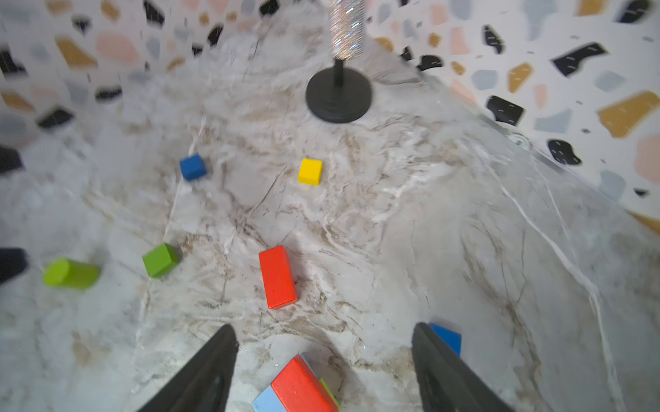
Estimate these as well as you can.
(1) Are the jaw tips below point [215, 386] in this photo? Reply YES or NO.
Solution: NO.
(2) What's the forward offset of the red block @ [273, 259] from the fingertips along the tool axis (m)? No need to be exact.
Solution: About 0.15 m.
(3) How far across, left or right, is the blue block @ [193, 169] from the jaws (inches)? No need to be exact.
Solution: Left: 7 in.
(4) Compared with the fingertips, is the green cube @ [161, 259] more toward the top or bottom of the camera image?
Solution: Top.
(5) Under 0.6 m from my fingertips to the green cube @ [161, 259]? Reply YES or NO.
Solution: YES.
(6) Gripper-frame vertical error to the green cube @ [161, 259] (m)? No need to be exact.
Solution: Down: 0.10 m.
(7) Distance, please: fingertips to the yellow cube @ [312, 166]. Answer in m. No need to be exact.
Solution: About 0.26 m.
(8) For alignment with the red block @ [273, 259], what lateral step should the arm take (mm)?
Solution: Left: 57 mm.
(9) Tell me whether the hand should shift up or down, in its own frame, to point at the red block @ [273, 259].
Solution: Down.
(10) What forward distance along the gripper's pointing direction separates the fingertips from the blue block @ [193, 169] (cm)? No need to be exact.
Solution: About 26 cm.
